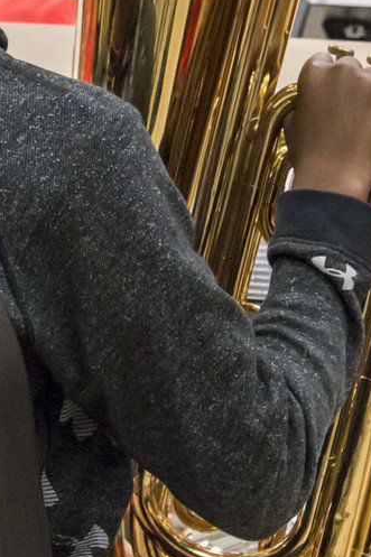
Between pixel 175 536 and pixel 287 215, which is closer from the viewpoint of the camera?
pixel 287 215

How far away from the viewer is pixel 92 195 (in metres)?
0.70

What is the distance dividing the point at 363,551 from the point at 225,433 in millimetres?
332

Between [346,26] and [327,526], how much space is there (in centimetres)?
146

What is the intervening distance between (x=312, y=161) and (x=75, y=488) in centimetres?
27

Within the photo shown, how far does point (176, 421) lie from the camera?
73cm

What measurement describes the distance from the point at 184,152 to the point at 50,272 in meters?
0.40

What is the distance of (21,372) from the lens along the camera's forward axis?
65cm

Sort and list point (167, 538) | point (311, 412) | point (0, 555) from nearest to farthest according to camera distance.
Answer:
point (0, 555) < point (311, 412) < point (167, 538)

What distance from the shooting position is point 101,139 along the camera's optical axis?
706mm

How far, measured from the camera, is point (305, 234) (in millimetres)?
860

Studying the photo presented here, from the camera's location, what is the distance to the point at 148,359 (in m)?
0.71

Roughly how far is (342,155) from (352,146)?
0.01m

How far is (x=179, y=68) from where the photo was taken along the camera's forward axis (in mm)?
1101

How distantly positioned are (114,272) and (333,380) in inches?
7.0

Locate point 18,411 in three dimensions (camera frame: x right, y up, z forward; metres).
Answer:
(-0.08, -0.06, 0.65)

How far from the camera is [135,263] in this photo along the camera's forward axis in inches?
27.7

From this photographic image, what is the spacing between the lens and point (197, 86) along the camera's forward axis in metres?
1.10

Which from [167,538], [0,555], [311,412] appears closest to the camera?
[0,555]

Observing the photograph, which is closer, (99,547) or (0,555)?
(0,555)

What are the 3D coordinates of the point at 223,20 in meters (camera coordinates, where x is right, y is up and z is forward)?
(0.03, 0.20, 1.09)

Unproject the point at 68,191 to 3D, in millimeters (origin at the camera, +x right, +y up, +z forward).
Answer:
(-58, 44, 699)

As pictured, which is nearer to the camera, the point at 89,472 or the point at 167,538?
the point at 89,472
